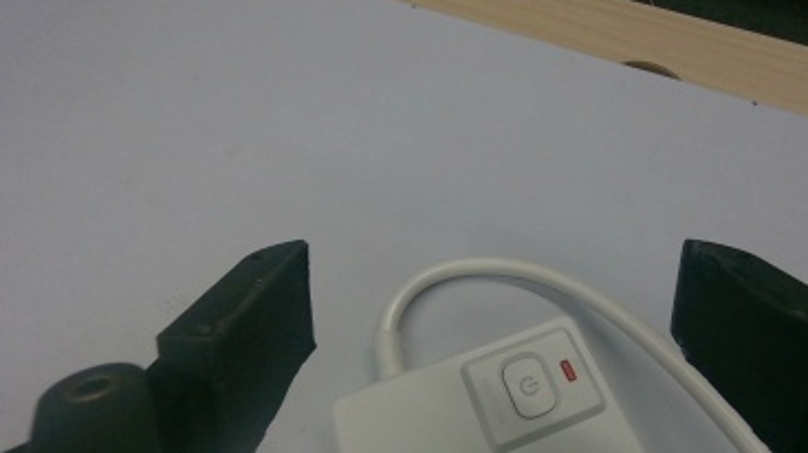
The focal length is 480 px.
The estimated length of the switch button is 1.9 centimeters.
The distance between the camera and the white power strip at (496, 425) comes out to 14.1 centimeters.
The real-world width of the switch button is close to 1.3 centimeters.
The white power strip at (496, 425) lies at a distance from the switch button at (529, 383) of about 1.6 centimeters.
